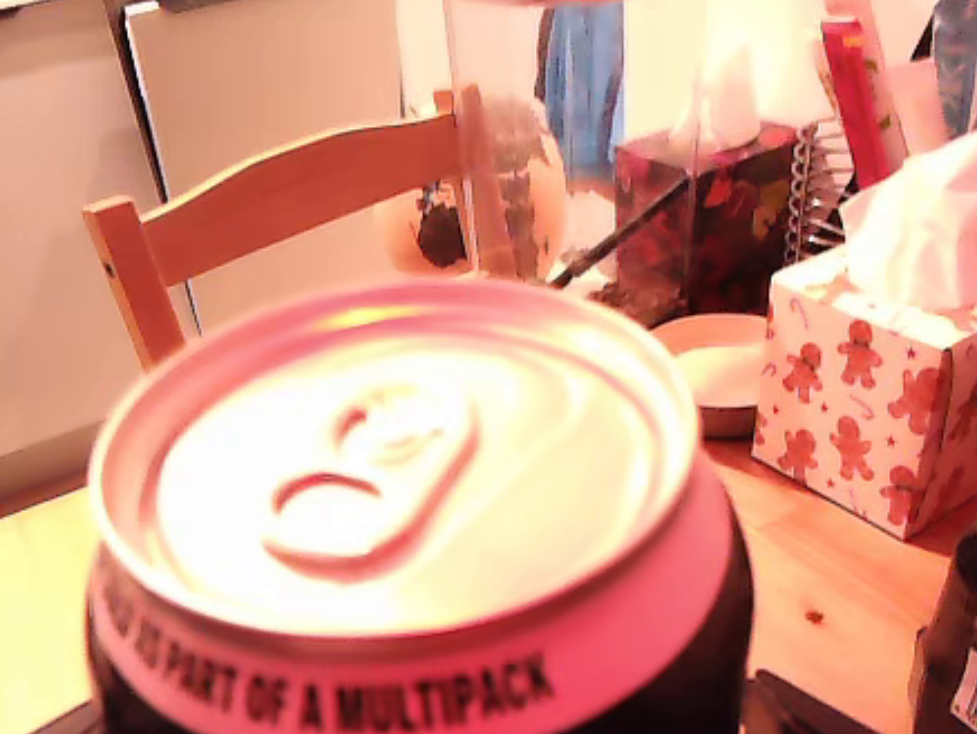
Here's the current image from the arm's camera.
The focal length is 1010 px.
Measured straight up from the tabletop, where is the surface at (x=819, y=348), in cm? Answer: Approximately 9.7 cm
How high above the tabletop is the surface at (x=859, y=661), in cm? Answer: Approximately 0.0 cm
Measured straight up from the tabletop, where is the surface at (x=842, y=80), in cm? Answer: Approximately 21.3 cm
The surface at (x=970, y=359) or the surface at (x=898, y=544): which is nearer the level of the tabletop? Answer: The surface at (x=898, y=544)
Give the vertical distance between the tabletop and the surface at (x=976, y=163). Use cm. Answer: Approximately 19.1 cm
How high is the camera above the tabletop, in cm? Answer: Approximately 38.5 cm
